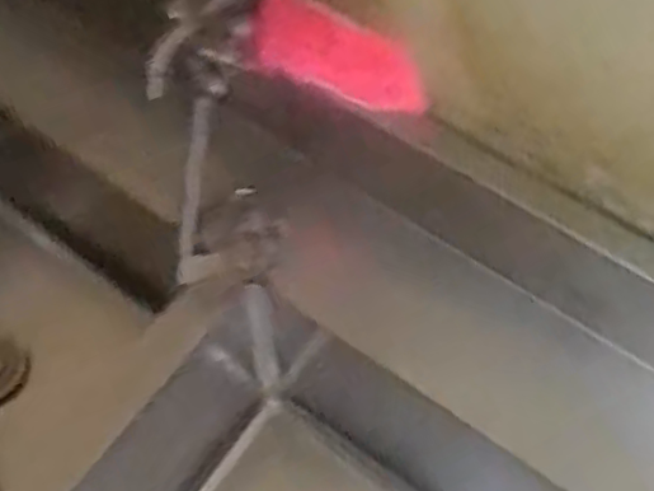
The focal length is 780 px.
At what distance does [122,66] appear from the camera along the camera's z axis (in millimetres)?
917

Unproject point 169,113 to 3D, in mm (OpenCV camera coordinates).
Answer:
(-191, -161, 954)

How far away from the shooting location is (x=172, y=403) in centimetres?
92.4

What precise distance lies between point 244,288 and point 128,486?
0.356 metres

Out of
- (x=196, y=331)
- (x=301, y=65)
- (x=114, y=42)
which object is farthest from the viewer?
(x=114, y=42)

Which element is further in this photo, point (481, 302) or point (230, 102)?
point (481, 302)

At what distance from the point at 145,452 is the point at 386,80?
54.8cm

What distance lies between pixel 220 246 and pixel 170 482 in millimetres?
374

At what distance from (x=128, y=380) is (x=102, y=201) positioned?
457mm

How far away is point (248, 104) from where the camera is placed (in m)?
0.613

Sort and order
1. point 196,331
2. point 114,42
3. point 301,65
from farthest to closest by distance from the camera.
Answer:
point 114,42
point 196,331
point 301,65

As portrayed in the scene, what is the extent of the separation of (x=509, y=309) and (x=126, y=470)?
48.4 centimetres

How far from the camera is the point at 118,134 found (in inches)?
38.92

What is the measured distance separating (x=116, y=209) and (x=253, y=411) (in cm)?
35.8

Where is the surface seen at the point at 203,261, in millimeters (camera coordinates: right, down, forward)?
(-101, 12, 653)

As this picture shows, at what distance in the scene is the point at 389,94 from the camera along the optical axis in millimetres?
602

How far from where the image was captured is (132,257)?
1.130 meters

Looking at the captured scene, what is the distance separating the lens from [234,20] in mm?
612

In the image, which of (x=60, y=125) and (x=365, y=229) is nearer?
(x=365, y=229)

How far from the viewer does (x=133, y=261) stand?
1.132m

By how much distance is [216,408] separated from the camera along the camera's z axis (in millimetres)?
925

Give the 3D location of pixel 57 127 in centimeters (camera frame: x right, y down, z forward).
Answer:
(-33.2, -14.6, 97.4)

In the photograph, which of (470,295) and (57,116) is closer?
(470,295)
